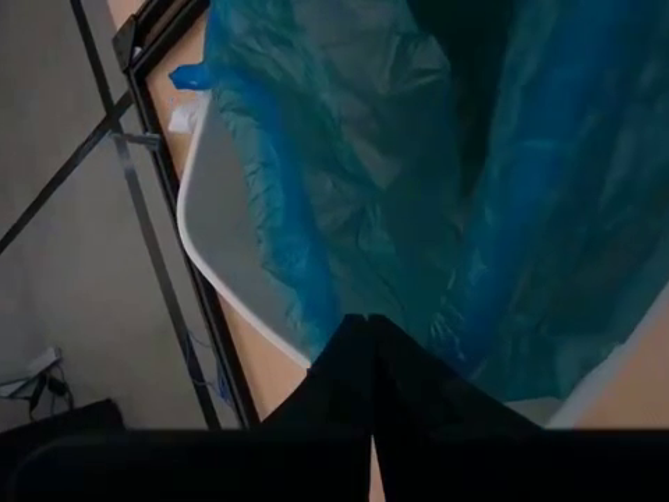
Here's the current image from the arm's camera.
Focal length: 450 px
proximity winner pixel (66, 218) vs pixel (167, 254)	pixel (167, 254)
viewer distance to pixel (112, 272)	7 feet
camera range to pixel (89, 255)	7 feet
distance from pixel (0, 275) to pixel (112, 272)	4 feet
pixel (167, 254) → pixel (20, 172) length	4 feet
